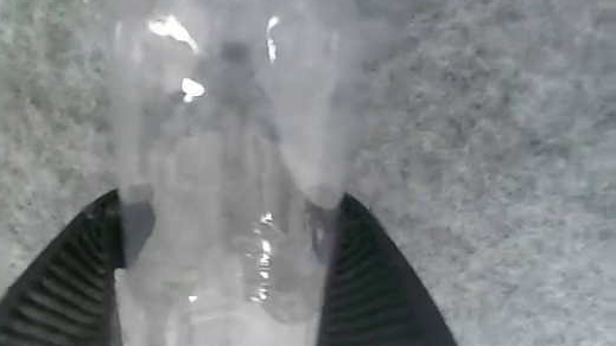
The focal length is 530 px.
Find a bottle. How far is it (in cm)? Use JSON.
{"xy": [237, 50], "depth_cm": 10.4}
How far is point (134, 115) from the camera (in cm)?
11.5
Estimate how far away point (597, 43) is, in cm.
10.7
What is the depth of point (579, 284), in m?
0.135
